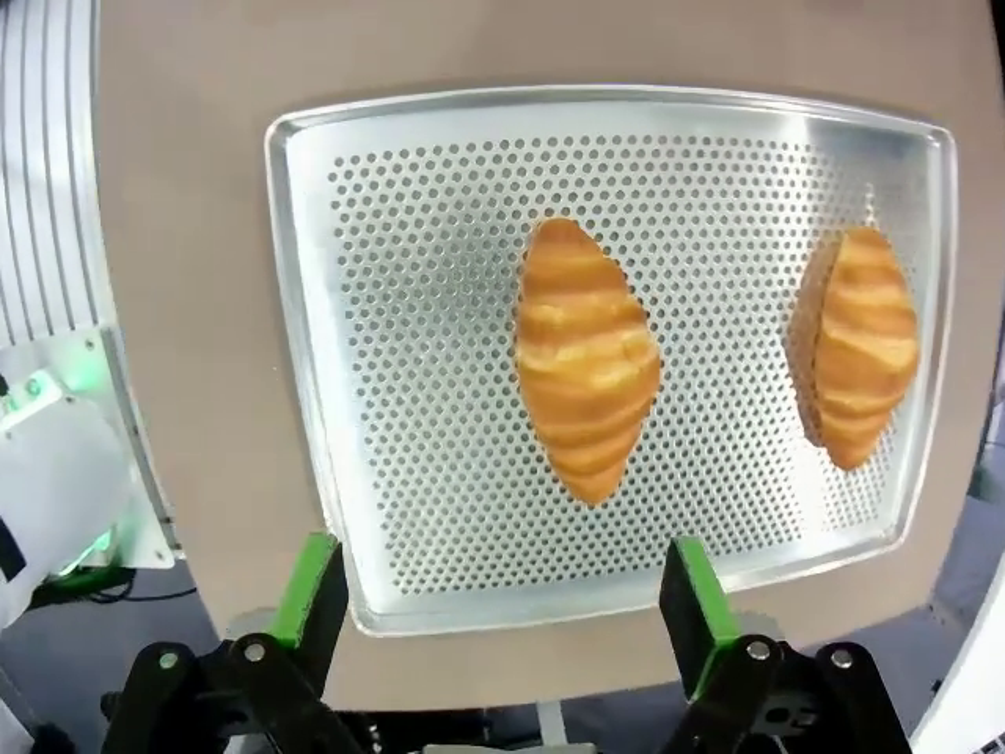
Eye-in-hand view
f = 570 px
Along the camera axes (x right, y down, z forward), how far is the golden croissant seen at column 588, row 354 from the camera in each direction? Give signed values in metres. (0.037, -0.015, 0.248)
